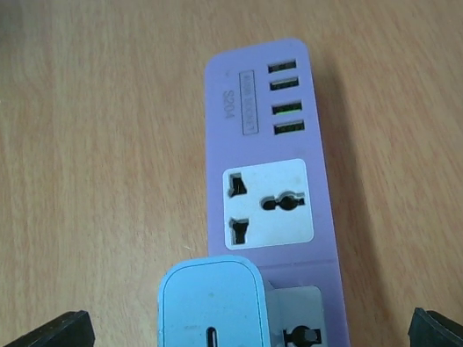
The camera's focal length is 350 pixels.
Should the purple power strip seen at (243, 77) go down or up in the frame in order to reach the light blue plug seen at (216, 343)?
Down
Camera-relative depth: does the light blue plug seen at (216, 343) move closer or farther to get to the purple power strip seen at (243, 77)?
Farther
